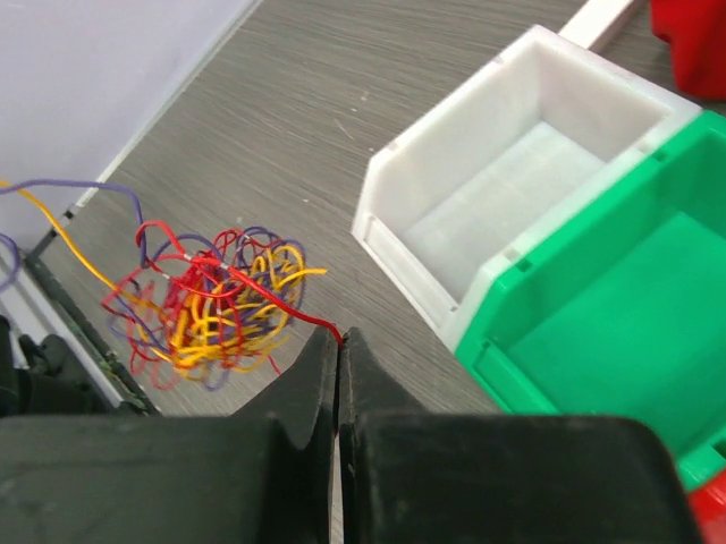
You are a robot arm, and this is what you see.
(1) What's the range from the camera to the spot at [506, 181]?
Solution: 37.0 centimeters
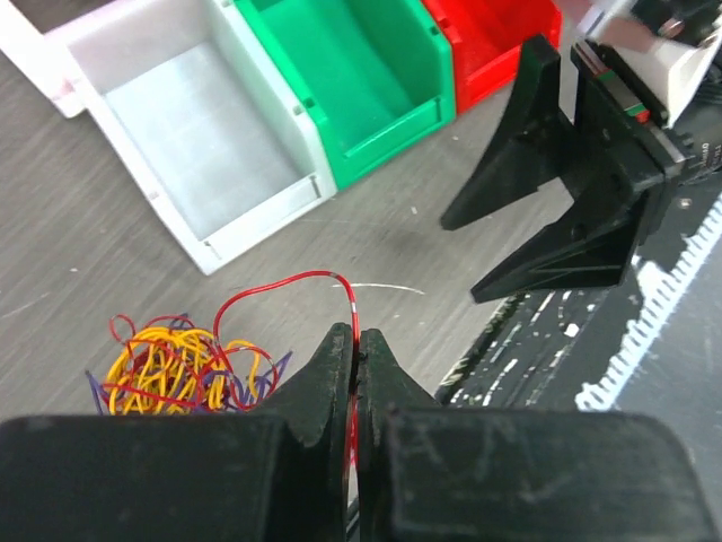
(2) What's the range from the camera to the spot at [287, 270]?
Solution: 40.4 centimeters
